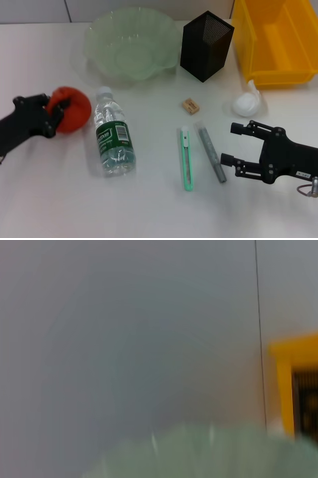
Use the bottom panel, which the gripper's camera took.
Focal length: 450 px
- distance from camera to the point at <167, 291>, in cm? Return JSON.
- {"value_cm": 50.6}
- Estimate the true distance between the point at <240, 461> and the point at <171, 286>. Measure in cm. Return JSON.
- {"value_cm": 20.7}
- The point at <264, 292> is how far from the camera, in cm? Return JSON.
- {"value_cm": 61.2}
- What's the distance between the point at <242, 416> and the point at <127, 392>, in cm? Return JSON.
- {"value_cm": 19.4}
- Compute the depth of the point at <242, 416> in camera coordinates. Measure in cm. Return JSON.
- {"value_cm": 60.4}
